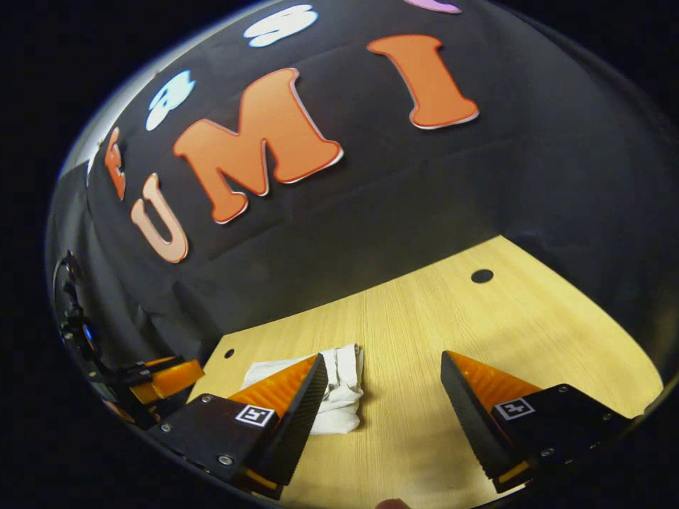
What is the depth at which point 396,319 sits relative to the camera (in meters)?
0.45

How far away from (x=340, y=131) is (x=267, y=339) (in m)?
0.66

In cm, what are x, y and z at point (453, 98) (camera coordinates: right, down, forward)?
(21.4, -37.3, 31.4)

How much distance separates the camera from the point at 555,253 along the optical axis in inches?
15.11

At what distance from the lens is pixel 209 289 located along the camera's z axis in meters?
0.68

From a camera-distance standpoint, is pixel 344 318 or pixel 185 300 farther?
pixel 185 300

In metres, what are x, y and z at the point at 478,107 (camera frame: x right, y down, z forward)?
(0.274, -0.364, 0.314)

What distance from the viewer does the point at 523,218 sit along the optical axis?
44.3 centimetres

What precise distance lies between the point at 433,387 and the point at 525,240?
1.665ft

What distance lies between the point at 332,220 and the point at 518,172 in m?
0.47

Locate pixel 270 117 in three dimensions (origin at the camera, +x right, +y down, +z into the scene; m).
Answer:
(-0.157, -0.318, 0.373)

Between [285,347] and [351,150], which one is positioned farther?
[285,347]

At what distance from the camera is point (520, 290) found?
1.061 feet

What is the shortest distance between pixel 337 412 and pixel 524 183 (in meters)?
0.68

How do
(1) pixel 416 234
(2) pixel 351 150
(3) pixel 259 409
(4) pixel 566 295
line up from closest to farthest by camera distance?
(3) pixel 259 409
(4) pixel 566 295
(2) pixel 351 150
(1) pixel 416 234

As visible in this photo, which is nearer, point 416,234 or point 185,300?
point 416,234

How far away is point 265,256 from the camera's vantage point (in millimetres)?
572

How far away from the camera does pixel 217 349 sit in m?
0.75

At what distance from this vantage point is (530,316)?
0.27 meters

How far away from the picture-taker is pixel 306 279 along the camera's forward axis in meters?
0.61

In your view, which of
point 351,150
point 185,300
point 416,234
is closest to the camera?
point 351,150

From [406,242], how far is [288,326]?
0.45 meters

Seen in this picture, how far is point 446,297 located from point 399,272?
173 mm
